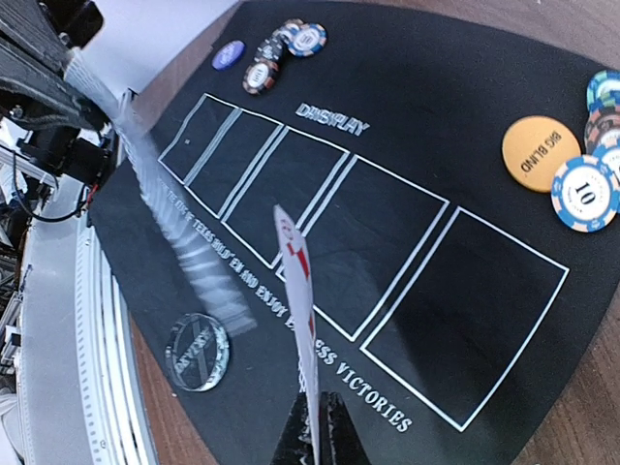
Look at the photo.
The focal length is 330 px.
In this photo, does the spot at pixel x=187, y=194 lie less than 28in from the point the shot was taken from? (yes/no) yes
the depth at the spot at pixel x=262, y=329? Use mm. About 207mm from the camera.
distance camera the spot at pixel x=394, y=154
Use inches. 7.9in.
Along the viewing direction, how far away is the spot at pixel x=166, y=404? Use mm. About 234mm.
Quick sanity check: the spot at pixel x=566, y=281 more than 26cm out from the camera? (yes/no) no
